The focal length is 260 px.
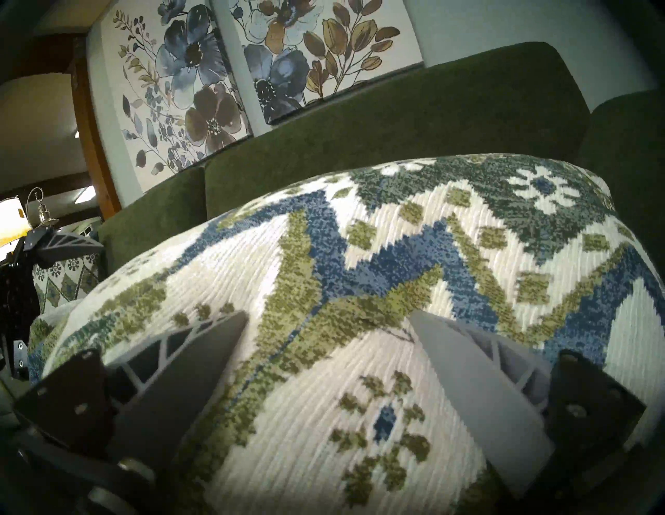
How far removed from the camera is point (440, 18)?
66.4cm

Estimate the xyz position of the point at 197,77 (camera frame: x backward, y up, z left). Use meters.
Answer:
(-0.976, 0.779, 0.574)

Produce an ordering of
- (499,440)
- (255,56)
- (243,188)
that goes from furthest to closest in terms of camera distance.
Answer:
(255,56) → (243,188) → (499,440)

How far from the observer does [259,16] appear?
2.648ft

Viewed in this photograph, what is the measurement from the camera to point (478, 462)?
56mm

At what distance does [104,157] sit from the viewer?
1372 mm

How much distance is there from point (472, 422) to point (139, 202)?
1136 mm

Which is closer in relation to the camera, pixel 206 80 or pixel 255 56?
pixel 255 56

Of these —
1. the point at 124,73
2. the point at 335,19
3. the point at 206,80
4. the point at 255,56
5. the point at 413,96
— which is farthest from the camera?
the point at 124,73

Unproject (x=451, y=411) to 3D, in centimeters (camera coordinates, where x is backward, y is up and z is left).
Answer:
(-6.8, -4.6, -3.7)

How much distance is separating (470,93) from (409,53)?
44.9cm

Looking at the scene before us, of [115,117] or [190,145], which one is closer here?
[190,145]

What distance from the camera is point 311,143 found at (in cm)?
58.4

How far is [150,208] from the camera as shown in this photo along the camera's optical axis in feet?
2.679

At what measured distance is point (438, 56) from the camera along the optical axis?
0.719 m

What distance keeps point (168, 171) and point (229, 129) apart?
1.472 feet

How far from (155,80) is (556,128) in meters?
1.556

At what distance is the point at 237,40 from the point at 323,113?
0.707 m

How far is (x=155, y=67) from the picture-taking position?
1011 mm

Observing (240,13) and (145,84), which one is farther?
(145,84)

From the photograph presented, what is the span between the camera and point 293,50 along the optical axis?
0.829 meters

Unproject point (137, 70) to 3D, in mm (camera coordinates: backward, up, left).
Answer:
(-1046, 959, 989)

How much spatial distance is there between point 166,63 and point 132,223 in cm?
79.4
